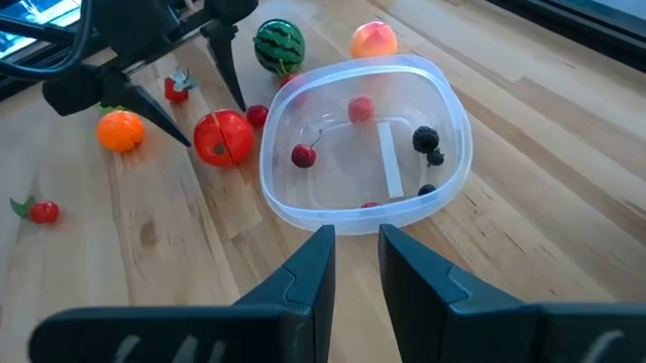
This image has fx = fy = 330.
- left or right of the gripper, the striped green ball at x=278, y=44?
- Left
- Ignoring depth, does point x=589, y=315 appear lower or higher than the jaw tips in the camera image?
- Lower
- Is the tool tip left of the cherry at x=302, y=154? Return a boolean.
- False
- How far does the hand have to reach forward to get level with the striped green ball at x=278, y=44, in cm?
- About 31.2 centimetres
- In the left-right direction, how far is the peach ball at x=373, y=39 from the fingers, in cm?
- Right by 3.5 centimetres
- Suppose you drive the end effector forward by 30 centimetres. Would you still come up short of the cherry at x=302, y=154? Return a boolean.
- False
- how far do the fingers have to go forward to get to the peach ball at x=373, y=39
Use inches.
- About 11.8 inches
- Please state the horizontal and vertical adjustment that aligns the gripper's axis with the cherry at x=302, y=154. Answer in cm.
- Left by 3.9 centimetres, then down by 3.1 centimetres
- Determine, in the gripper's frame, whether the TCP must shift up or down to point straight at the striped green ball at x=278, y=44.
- Up
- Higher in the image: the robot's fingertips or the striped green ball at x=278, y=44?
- The striped green ball at x=278, y=44
